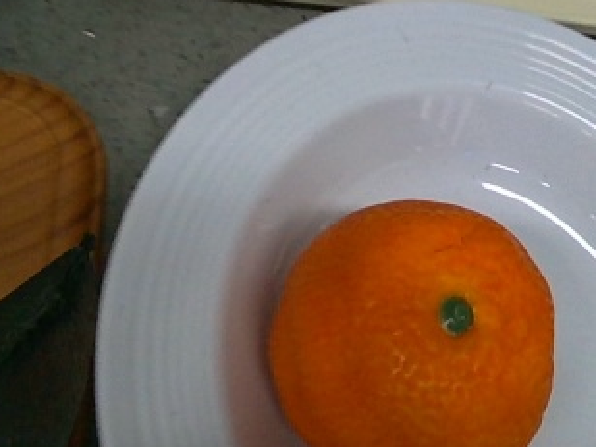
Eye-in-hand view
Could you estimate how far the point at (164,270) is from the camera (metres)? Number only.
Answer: 0.204
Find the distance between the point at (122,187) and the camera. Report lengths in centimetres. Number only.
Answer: 24.3
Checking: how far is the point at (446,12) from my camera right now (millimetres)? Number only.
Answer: 249
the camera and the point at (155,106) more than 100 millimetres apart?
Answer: yes
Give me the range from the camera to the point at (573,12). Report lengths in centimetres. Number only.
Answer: 30.7
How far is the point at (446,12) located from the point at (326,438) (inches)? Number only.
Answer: 5.6
